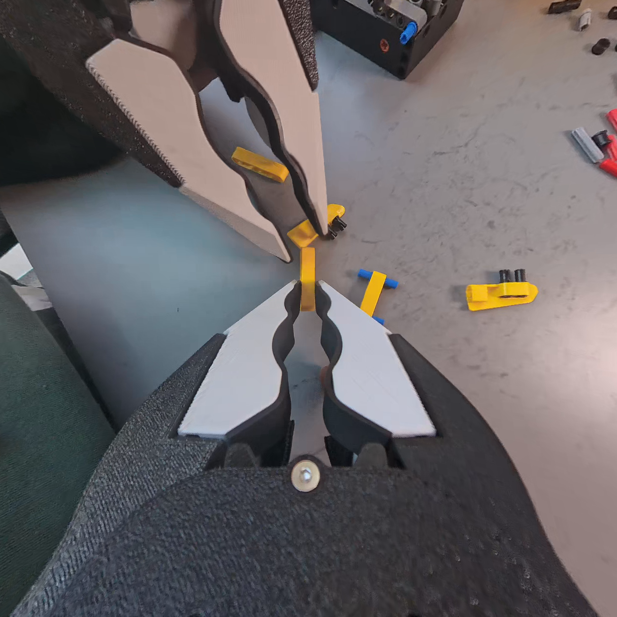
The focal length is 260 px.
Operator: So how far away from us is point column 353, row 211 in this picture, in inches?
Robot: About 6.5 in.
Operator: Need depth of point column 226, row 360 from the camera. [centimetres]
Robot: The camera is 8.3 cm from point column 226, row 360.
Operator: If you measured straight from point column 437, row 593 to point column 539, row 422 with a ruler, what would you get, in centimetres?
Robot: They're about 14.9 cm apart.
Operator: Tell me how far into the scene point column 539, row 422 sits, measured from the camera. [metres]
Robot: 0.141 m or so.
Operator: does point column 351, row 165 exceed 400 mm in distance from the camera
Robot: Nope.
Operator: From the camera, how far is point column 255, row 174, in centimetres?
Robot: 17.5 cm or so.
